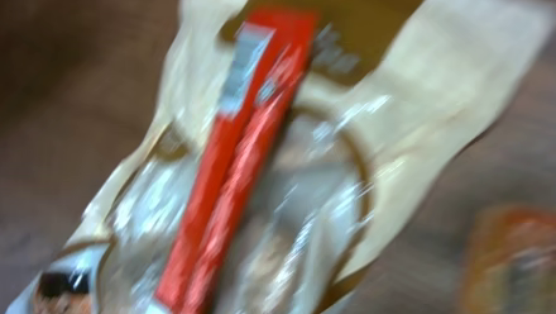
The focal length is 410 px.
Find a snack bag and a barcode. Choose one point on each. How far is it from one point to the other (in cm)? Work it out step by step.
Snack bag: pixel (423, 50), depth: about 14.3 cm
Barcode: pixel (253, 36), depth: about 15.3 cm
Gap in the image plane: about 6.2 cm
Depth gap = 15.3 - 14.3 = 1.0 cm
Straight-line distance = sqrt(gap in the image plane^2 + depth gap^2) = sqrt(6.2^2 + 1.0^2) = 6.3 cm
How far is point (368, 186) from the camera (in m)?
0.150
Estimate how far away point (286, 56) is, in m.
0.146
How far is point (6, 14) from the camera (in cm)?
29.3
